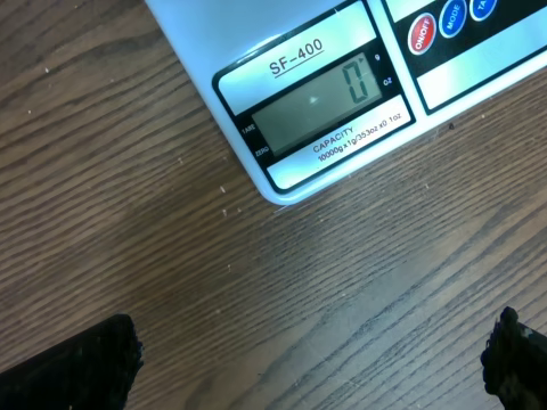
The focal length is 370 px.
Planning a pinch grasp: is the display at [310, 109] narrower than the 0.8 cm finger gap? Write 1 for yes and 0 for no. Answer: 0
What depth would a depth sensor at the camera report for the scale at [331, 78]? Answer: 14.8 cm
So how far away from us is the display at [310, 109] in this picture? Answer: 15.1 cm
